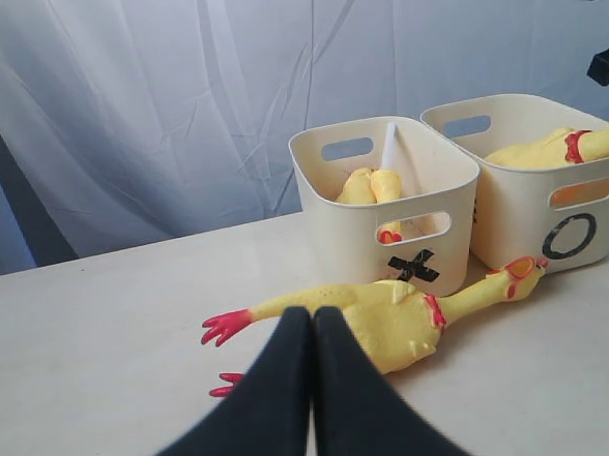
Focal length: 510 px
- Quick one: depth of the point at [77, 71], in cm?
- 80.0 cm
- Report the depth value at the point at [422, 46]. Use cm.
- 85.0 cm
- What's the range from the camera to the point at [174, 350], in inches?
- 22.0 in
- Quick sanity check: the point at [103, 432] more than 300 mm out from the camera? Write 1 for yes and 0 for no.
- 1
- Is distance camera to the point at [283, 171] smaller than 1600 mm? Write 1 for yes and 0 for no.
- 1
